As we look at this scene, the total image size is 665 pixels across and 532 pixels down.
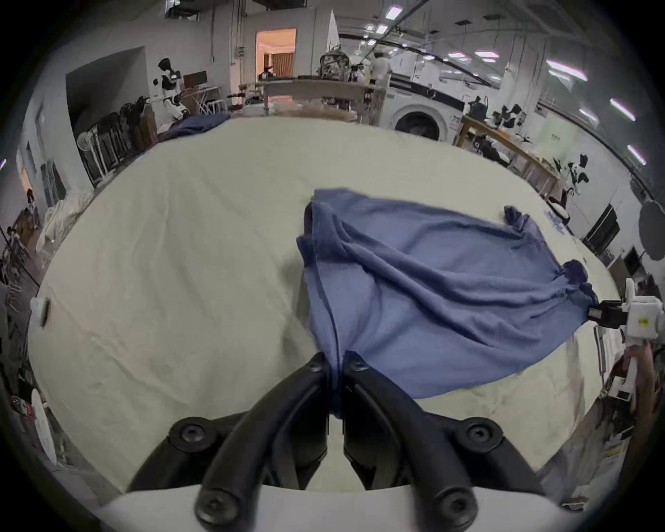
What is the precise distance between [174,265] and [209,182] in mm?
205

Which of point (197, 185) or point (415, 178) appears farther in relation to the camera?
point (415, 178)

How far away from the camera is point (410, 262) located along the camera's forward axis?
8.14 inches

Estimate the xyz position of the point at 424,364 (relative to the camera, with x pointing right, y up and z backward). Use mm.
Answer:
(86, -92, -157)

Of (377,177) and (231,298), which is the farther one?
(377,177)

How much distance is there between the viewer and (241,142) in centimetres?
45.6

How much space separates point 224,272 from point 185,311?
0.07 m

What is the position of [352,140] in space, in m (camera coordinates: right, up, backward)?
(0.060, 0.389, -0.528)

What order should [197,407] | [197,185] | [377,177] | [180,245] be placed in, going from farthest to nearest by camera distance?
1. [377,177]
2. [197,185]
3. [180,245]
4. [197,407]

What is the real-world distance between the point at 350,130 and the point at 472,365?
2.517ft

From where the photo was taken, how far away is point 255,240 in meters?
0.25

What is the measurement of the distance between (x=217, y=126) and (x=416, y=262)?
2.873 feet

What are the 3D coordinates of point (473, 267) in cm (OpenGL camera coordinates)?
(21.9, -0.2, -25.7)

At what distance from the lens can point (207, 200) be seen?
0.930 ft

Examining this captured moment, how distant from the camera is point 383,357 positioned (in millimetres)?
159

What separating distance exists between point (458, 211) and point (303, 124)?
0.62 meters

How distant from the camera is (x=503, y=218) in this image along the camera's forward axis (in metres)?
0.39

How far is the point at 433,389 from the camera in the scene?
0.470 ft

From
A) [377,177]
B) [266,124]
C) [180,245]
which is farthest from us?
[266,124]

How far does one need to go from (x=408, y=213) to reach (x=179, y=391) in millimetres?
397

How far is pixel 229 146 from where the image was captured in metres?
0.43

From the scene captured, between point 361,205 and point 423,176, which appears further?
point 423,176

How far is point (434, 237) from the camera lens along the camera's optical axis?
28.6 centimetres
